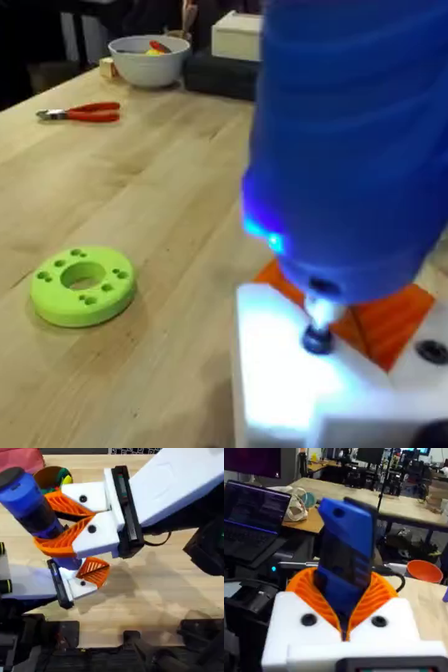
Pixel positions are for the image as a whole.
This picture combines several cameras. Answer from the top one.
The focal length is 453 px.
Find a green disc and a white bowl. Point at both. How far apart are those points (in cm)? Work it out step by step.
Green disc: at (81, 285), depth ≈ 40.9 cm
White bowl: at (147, 58), depth ≈ 79.9 cm
Difference in the image plane ≈ 35.1 cm
Depth difference = 79.9 - 40.9 = 39.0 cm
Straight-line distance = √(difference in the image plane² + depth difference²) = √(35.1² + 39.0²) = 52.5 cm
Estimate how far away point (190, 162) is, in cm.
61.8
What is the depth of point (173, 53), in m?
0.808
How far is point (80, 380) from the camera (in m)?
0.332
